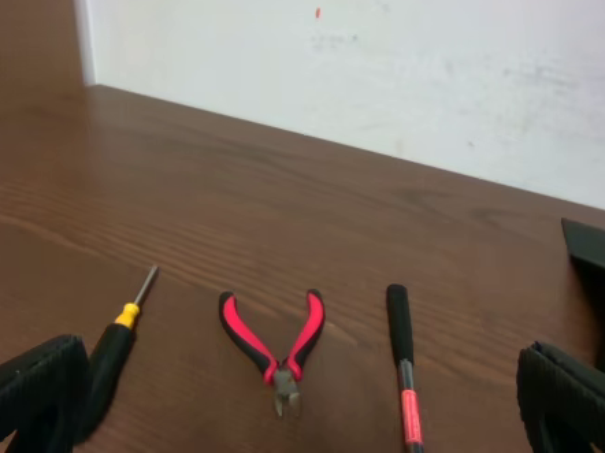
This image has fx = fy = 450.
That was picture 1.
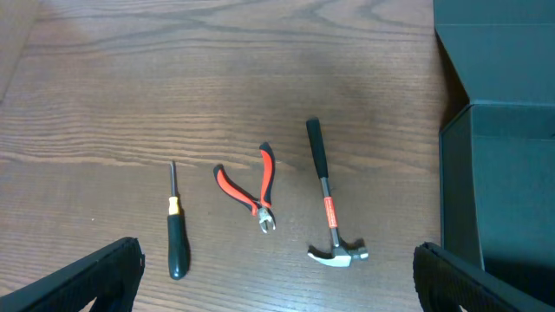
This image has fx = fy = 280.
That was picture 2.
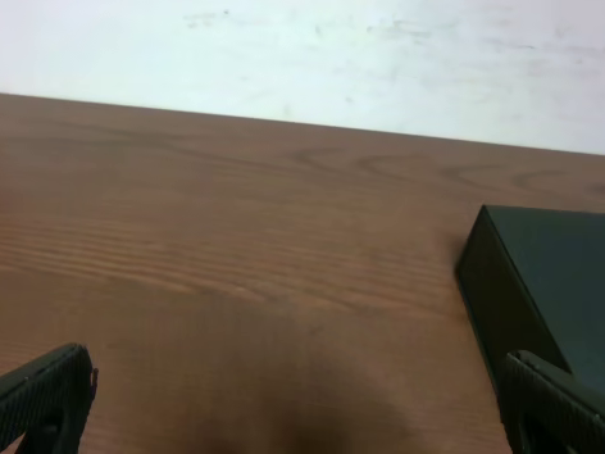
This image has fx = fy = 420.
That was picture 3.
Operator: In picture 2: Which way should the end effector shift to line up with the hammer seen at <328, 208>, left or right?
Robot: The answer is right.
